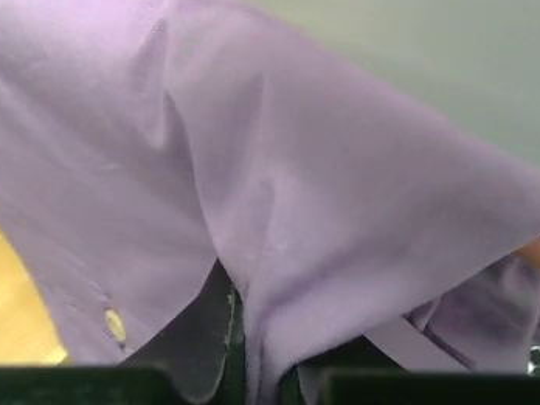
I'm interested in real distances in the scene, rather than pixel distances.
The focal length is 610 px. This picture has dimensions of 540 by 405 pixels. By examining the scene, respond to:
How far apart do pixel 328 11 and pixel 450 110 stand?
0.148m

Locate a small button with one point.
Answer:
[114, 323]

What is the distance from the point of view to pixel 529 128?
0.509 m

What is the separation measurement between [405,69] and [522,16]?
0.417 feet

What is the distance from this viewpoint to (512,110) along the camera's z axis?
20.04 inches

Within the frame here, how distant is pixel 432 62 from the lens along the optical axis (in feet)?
1.732

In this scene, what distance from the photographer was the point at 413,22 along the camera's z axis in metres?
0.511

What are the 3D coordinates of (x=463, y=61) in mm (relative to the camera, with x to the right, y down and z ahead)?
(163, -120, 506)

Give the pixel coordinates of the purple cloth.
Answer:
(244, 151)

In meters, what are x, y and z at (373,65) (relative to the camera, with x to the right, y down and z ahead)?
(0.099, -0.131, 0.576)

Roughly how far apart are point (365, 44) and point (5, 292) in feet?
1.465

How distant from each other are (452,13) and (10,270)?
1.687 ft

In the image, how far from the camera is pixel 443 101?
550 millimetres

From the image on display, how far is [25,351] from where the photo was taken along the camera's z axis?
0.590 metres

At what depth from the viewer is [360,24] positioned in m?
0.551

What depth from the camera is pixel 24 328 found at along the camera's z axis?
1.990 feet
